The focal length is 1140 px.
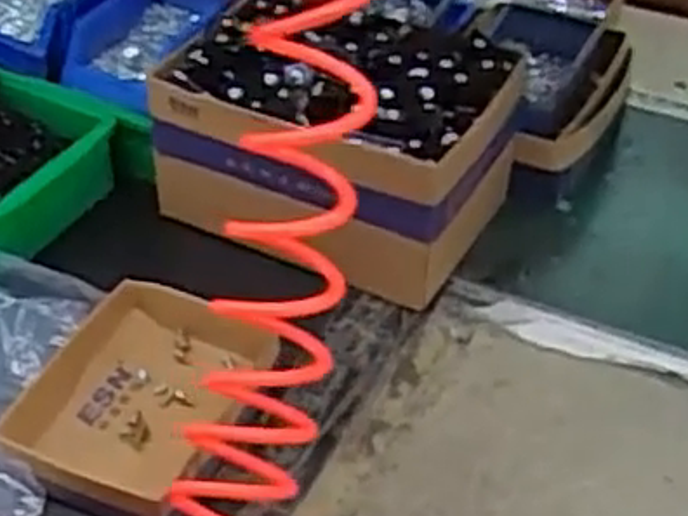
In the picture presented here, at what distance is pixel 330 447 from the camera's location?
796mm

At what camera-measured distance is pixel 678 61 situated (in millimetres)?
1123

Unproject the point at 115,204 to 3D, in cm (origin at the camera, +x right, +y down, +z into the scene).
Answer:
(-20.2, -4.7, 100.6)

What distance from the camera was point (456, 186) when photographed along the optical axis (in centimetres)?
84.0

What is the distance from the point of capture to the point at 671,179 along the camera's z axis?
101.2 cm

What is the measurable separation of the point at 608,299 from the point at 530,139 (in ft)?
0.496

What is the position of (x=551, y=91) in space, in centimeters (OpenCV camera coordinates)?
(17.7, -14.2, 98.6)

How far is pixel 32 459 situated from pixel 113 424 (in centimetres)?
7.6

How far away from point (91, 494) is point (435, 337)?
0.936 ft

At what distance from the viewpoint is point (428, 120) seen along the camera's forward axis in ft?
2.751

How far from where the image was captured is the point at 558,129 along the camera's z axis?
0.962 metres

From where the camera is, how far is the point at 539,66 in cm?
101.0

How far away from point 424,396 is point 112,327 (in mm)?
236

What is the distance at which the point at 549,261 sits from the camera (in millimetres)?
919

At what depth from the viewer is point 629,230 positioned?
953 millimetres

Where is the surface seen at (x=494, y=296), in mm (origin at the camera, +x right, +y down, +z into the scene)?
(118, 31, 901)

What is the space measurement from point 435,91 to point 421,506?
306mm
